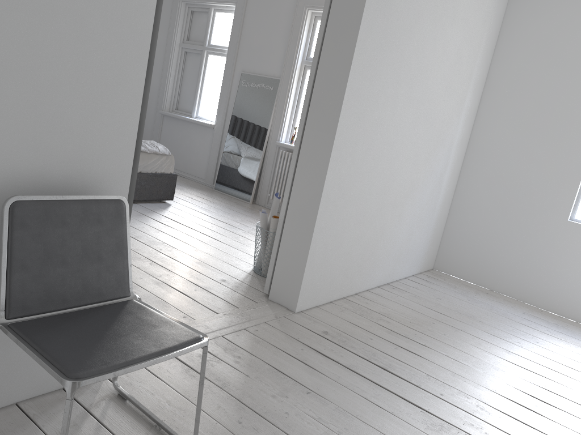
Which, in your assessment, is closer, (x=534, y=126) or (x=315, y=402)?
(x=315, y=402)

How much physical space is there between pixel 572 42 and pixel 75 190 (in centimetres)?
415

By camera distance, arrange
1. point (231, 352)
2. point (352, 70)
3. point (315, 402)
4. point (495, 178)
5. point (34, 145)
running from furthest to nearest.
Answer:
point (495, 178) → point (352, 70) → point (231, 352) → point (315, 402) → point (34, 145)

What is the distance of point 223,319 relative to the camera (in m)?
2.82

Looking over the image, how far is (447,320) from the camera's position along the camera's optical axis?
11.8ft

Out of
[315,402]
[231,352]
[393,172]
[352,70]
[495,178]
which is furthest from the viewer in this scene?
[495,178]

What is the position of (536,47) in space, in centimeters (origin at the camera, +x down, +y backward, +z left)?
(-145, -433, -212)

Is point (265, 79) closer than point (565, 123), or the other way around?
point (565, 123)

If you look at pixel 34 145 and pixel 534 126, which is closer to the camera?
pixel 34 145

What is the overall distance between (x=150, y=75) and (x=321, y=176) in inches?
53.3

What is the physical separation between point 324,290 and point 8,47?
2377mm

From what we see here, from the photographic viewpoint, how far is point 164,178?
5.16m

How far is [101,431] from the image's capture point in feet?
5.74

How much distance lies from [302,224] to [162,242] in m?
1.41

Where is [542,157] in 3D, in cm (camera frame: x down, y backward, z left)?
(-50, -434, -217)

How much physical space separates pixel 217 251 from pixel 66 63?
2.56m

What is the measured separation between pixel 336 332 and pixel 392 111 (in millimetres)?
1505

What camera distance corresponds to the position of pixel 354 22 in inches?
111

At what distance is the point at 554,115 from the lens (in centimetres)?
427

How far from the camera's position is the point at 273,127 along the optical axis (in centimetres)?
607

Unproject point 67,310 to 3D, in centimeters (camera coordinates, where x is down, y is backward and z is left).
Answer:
(31, -162, 72)

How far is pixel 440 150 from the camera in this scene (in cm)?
423

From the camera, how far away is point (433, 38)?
3.54 meters
